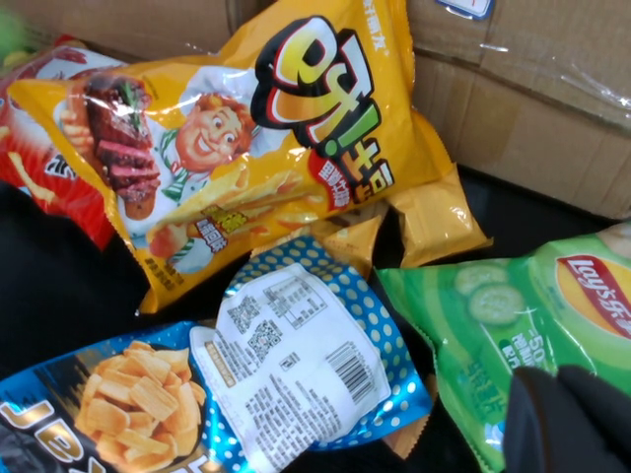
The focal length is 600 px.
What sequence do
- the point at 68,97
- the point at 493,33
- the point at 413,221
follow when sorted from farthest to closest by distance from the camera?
1. the point at 413,221
2. the point at 493,33
3. the point at 68,97

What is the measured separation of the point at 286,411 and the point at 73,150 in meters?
0.190

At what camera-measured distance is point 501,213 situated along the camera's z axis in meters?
0.469

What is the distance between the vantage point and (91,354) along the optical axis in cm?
35.1

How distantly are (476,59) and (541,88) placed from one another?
46mm

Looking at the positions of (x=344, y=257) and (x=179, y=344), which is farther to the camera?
(x=344, y=257)

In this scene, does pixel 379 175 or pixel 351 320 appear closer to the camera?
pixel 351 320

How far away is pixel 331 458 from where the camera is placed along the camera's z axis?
359 mm

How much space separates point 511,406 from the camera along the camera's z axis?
116mm

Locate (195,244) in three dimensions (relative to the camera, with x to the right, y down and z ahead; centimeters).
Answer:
(-7.5, -0.3, 38.1)

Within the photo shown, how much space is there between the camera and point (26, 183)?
42.0 centimetres

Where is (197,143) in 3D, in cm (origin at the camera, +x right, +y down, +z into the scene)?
(-6.6, -6.1, 34.3)

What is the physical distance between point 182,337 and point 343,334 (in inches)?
3.88

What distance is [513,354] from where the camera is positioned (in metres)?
0.324

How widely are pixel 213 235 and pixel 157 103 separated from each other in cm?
9.1

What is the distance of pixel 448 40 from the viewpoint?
40.2 cm

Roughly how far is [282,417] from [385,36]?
0.237 metres

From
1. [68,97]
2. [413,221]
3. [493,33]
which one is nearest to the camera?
[68,97]

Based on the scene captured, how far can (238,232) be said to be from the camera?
1.297 feet

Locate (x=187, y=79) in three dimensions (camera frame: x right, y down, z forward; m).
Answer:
(-0.071, -0.096, 0.339)

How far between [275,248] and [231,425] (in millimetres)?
119

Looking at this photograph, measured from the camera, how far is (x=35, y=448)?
31.6cm

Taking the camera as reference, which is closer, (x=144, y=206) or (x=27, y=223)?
(x=144, y=206)
